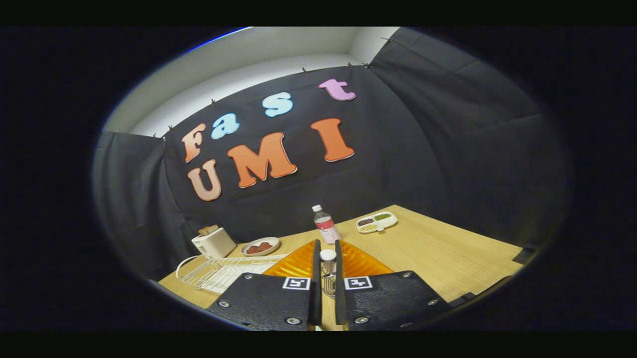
<question>please estimate depth for the counter seen at (448, 254)
Give it in centimeters. A rough figure will do.</question>
<answer>27cm</answer>
<question>Depth comparison between pixel (373, 87) and pixel (246, 268): which is farther?</question>
<answer>pixel (373, 87)</answer>
<question>What's the z-distance of pixel (415, 95) from the camera? Give it in centimeters. A rough figure will do.</question>
<answer>67cm</answer>
<question>Estimate the camera's range to pixel (328, 186). Give it in centimeters. A rough figure will do.</question>
<answer>77cm</answer>
<question>Guess how far pixel (272, 300) is from the lens. Give it in centimeters. A rough figure will do.</question>
<answer>5cm</answer>
<question>Would the bottle seen at (324, 223) be farther from the viewpoint than the divided tray seen at (376, 221)?</question>
<answer>no</answer>
<question>Let me check the distance from the divided tray seen at (376, 221) to pixel (272, 300). Give it in centimeters. A rough figure will do.</question>
<answer>63cm</answer>
<question>What's the straight distance from pixel (373, 87) over to the counter seen at (448, 254)? Give it in centimeters. A rough figure will do.</question>
<answer>95cm</answer>
